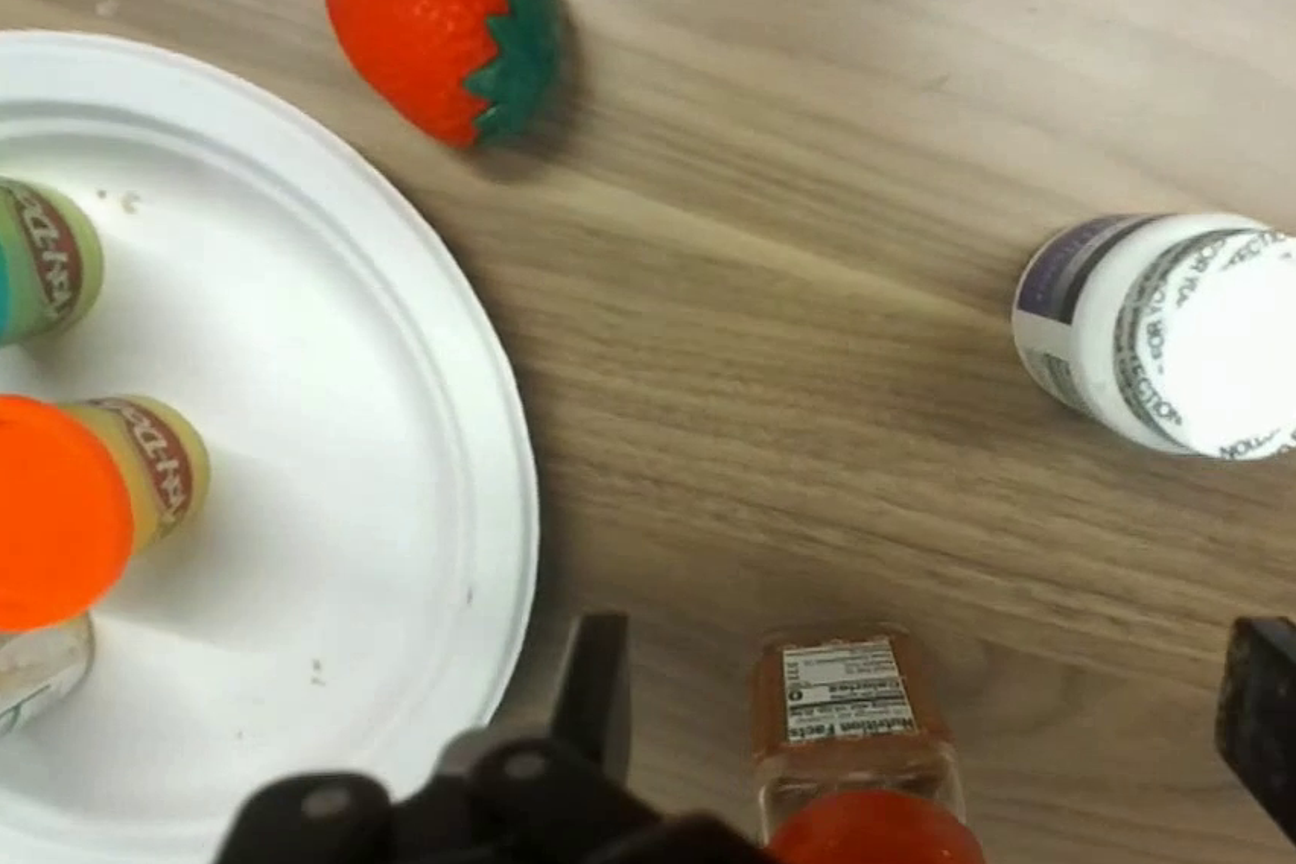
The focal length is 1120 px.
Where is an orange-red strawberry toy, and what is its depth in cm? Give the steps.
Pixel: (441, 9)
Endpoints: (343, 47), (557, 47)
Size in the image = 557 - 343 = 214 px
Real size ~ 4.4 cm
Distance from the camera = focal length * real size / size in the image = 1120 * 4.4 / 214 = 23.0 cm
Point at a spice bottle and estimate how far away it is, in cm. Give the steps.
Pixel: (860, 796)
Endpoints: (756, 784), (954, 752)
Size in the image = sqrt((954 - 756)**2 + (784 - 752)**2) = 201 px
Real size ~ 4.0 cm
Distance from the camera = focal length * real size / size in the image = 1120 * 4.0 / 201 = 22.3 cm
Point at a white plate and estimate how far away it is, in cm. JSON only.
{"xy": [312, 628], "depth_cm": 29.9}
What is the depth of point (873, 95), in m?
0.26
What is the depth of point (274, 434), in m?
0.29
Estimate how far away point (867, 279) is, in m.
0.27
